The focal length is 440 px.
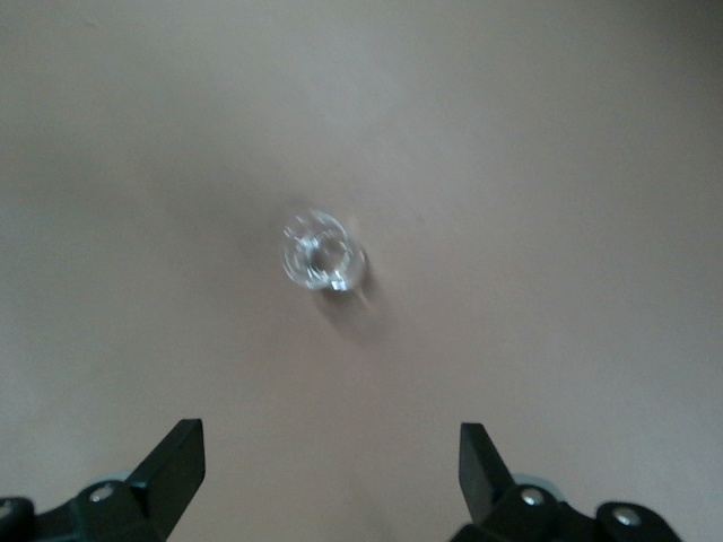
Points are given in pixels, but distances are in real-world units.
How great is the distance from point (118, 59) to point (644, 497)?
55.3 cm

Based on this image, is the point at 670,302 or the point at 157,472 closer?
the point at 157,472

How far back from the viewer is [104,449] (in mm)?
370

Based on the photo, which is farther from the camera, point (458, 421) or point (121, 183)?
point (121, 183)

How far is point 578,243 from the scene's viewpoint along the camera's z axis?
11.85 inches

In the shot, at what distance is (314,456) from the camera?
1.077ft

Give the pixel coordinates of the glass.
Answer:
(322, 251)

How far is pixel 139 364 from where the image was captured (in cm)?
37.0

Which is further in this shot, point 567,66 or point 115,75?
point 115,75

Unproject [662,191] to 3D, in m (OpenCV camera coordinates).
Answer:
(0.201, -0.055, 0.293)

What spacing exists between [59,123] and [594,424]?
0.525 metres

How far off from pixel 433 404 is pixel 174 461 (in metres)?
0.218

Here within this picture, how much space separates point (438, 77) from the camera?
0.335 meters

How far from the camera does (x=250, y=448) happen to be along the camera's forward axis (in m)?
0.340

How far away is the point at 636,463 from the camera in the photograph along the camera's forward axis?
11.04 inches

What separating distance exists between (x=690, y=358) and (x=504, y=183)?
16.6cm

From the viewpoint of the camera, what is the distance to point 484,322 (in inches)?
12.21

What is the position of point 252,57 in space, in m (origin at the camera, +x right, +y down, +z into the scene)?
(-0.096, -0.186, 0.375)
